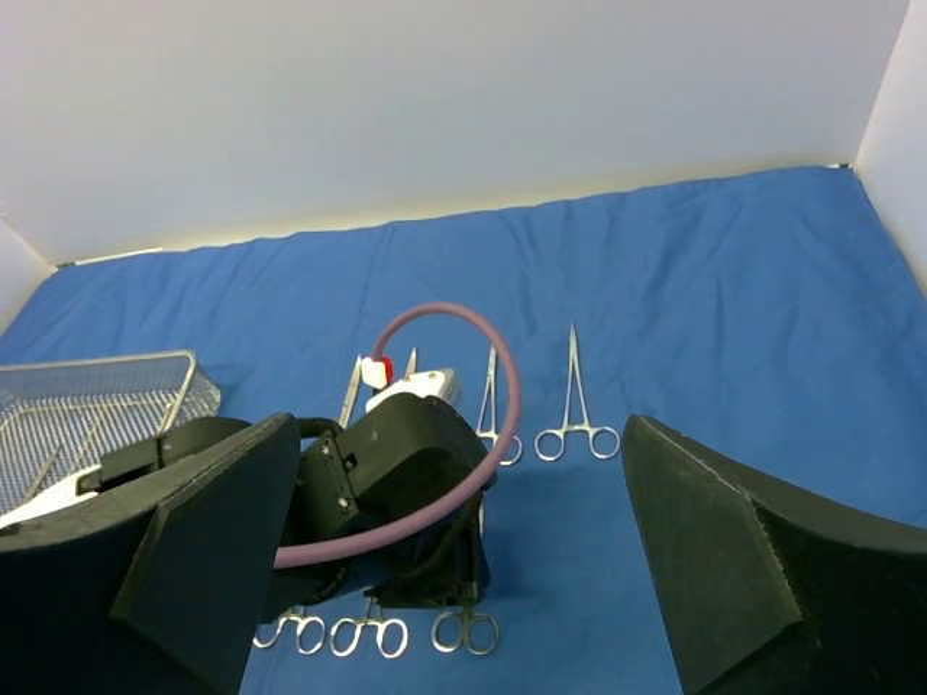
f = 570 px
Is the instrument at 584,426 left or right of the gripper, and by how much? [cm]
Right 11.7 centimetres

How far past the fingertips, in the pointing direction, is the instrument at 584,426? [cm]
20.2 centimetres

